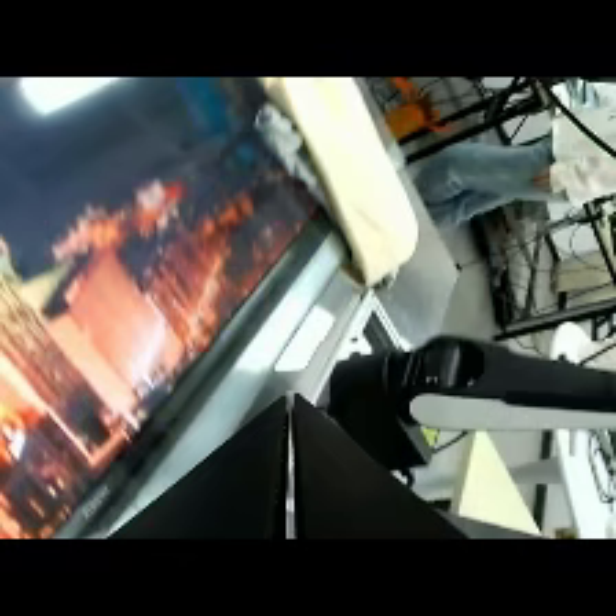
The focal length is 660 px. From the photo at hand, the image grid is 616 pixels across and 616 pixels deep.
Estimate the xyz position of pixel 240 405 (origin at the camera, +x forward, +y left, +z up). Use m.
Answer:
(0.629, 0.044, -0.083)

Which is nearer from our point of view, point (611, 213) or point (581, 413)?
point (581, 413)

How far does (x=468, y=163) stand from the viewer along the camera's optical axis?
2077 mm

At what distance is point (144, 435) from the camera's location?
534mm

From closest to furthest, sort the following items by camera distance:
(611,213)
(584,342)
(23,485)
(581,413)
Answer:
1. (23,485)
2. (581,413)
3. (584,342)
4. (611,213)

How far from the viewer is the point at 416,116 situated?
254.5 cm

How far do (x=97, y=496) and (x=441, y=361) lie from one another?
13.84 inches

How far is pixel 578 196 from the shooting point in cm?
198.4

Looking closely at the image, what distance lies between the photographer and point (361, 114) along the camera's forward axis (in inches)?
38.53

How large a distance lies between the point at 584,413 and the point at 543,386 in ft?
0.134

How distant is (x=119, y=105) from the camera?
60.6 cm

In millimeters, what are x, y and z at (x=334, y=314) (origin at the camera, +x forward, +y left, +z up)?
(817, -58, 4)

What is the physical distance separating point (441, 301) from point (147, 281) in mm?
651

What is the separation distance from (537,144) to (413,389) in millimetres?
1645

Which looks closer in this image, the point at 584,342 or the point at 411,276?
the point at 411,276

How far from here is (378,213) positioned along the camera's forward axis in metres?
0.905

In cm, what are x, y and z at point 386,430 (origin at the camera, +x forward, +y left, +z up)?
(70.2, -10.5, -11.9)

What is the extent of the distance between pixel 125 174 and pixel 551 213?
4.037 metres

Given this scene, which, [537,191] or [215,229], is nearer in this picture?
[215,229]

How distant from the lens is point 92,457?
0.489 m

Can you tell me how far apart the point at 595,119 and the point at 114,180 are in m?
1.806

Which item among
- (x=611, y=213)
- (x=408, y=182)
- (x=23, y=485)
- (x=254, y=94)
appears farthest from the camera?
(x=611, y=213)

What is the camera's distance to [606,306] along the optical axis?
304.6 centimetres
